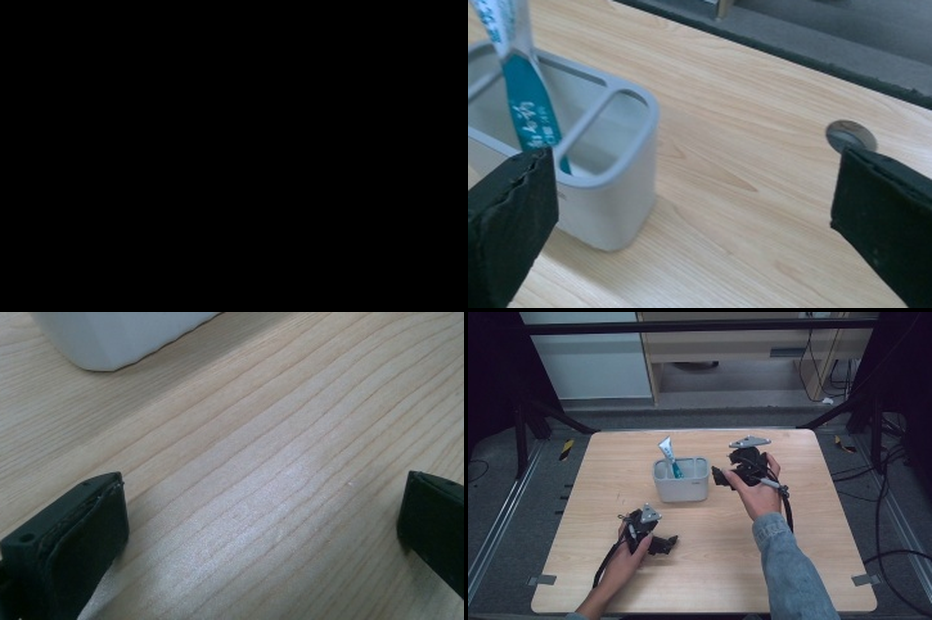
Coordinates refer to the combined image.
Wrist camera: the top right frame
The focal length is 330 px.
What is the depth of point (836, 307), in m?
0.234
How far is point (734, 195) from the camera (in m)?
0.287
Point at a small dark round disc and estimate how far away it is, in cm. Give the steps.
Position in the image: (851, 134)
Edges: (827, 137), (872, 134)
Size in the image = √((872 - 827)² + (137 - 134)²) = 45 px
Actual size ≈ 4.8 cm
Distance = focal length × actual size / size in the image = 330 × 4.8 / 45 = 35.2 cm
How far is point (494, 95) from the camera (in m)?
0.219
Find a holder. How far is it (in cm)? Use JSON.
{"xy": [596, 179], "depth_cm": 16.5}
